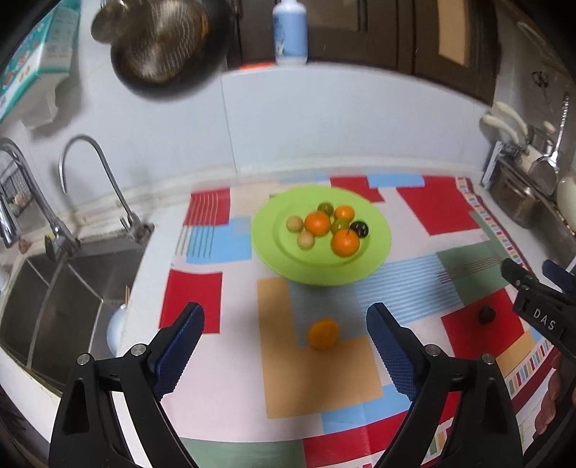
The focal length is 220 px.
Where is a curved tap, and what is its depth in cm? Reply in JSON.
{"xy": [108, 170], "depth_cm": 27.8}
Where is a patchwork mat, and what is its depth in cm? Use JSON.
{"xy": [425, 205], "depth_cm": 39.4}
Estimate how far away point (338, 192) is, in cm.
39.7
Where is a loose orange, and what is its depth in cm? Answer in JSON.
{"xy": [323, 334], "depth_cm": 21.7}
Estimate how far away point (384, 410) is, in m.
0.170
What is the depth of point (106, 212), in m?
0.423
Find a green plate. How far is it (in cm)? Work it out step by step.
Location: (374, 248)
Edge pixels: (250, 229), (391, 241)
Span in the image = sqrt((391 - 250)^2 + (241 - 229)^2) = 142 px
Actual span: about 21.8 cm
Depth = focal length * actual span / span in the image = 220 * 21.8 / 142 = 33.8 cm
